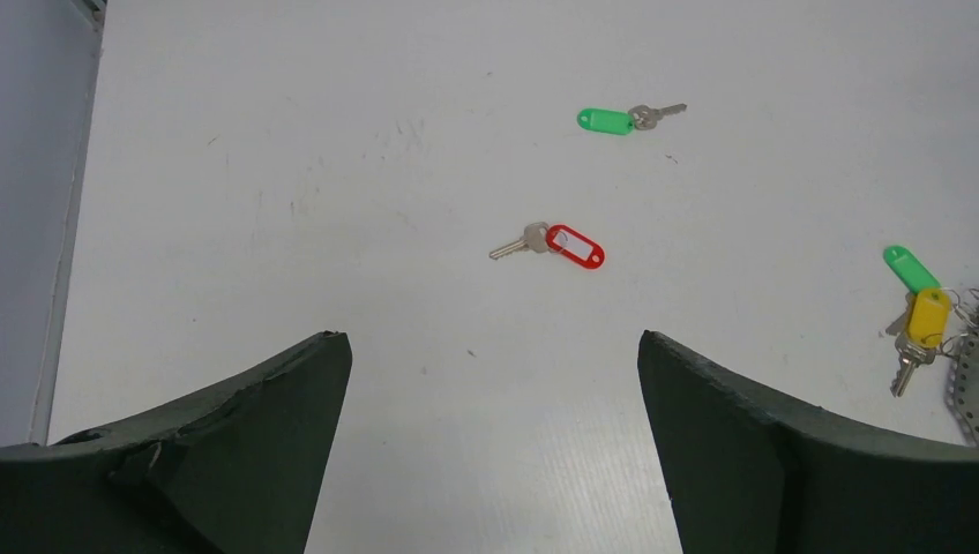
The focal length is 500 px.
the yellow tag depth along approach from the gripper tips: 14.2 cm
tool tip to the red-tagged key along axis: 19.1 cm
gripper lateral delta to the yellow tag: 32.6 cm right
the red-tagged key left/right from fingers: 6.0 cm right
